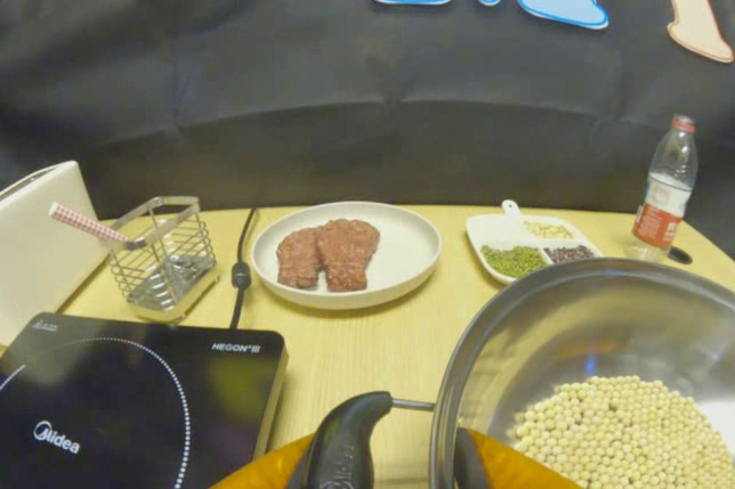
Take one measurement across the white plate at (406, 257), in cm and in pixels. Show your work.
Actual size ≈ 21.5 cm
Edge pixels: (251, 255), (437, 255)
Size in the image = 437 − 251 = 186 px
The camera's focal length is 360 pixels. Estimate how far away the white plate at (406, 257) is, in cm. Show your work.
Distance from the camera = focal length × actual size ÷ size in the image = 360 × 21.5 ÷ 186 = 41.6 cm
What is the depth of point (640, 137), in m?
0.47
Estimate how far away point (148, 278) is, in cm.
32.4
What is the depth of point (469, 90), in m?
0.45
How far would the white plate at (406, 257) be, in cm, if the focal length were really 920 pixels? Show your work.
Distance from the camera = focal length × actual size ÷ size in the image = 920 × 21.5 ÷ 186 = 106.3 cm
